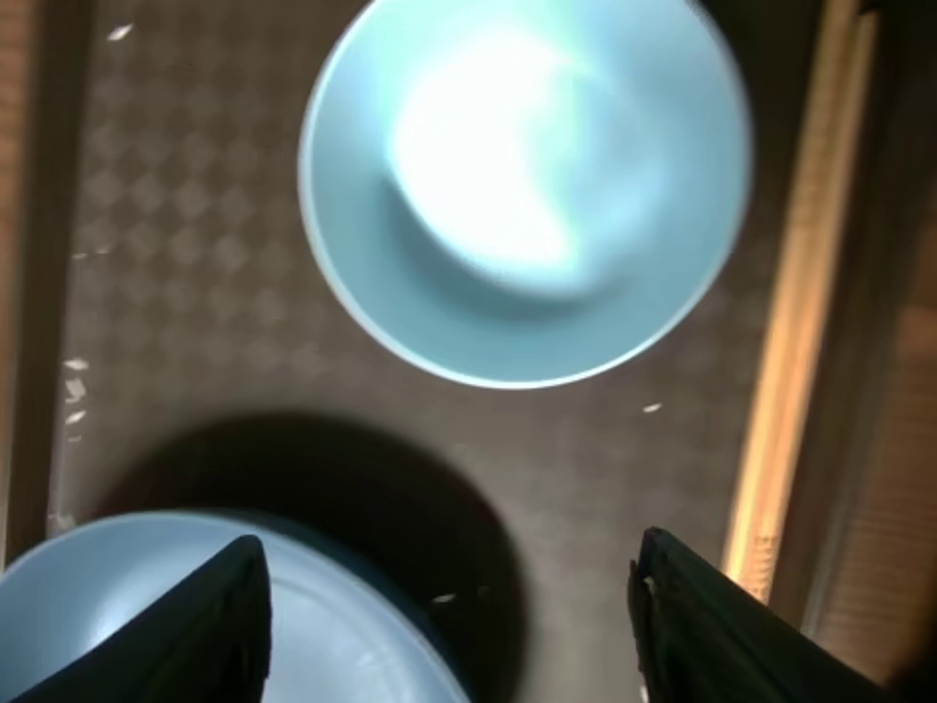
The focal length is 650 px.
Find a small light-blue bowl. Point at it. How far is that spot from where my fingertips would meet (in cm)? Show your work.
Where the fingertips would meet: pixel (438, 589), depth ~ 9.5 cm
Small light-blue bowl: pixel (527, 135), depth ~ 21.7 cm
Forward = object depth - fingertip depth = 21.7 - 9.5 = 12.2 cm
Right of the fingertips ~ 3.0 cm
Down from the fingertips ~ -10.9 cm
Total distance = sqrt(forward**2 + right**2 + down**2) = sqrt(12.2**2 + 3.0**2 + (-10.9)**2) = 16.6 cm
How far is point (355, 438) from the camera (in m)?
0.240
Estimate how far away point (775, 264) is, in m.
0.212
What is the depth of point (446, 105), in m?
0.219
